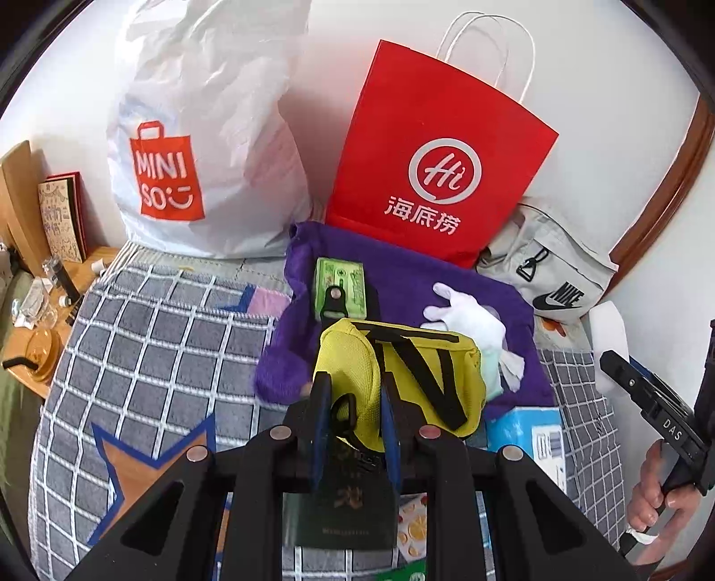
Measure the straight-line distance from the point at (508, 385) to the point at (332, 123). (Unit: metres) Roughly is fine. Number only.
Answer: 0.42
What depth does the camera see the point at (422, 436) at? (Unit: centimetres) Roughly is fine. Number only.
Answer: 8
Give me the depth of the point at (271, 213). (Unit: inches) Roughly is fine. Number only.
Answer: 10
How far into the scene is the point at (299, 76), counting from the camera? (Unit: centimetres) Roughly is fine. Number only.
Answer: 26
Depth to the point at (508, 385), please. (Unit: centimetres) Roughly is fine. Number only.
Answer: 31
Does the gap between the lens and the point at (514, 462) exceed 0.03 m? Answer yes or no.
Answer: yes
